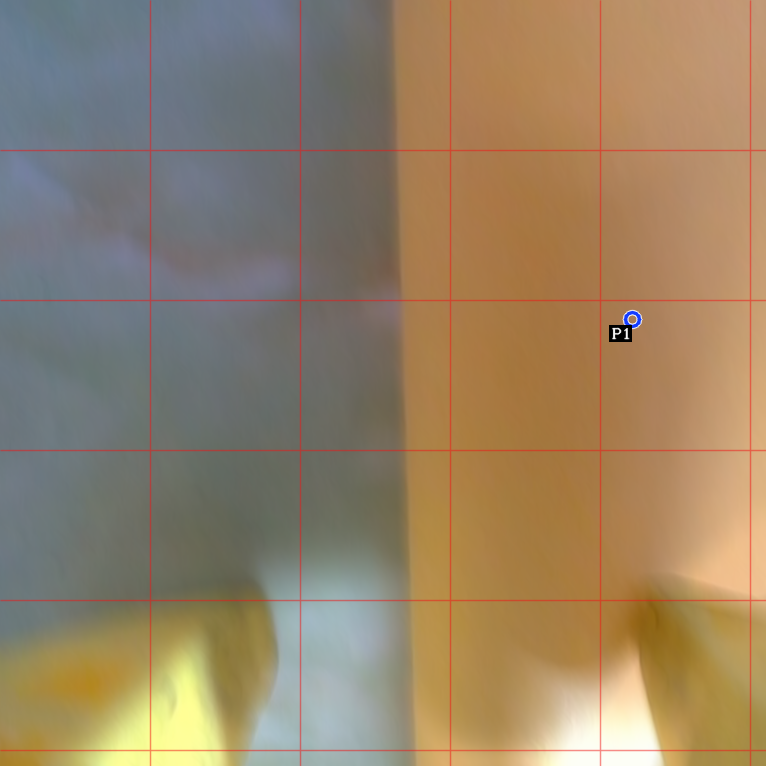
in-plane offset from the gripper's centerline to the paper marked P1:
Right by 27 mm, up by 36 mm
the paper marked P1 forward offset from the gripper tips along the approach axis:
16 mm
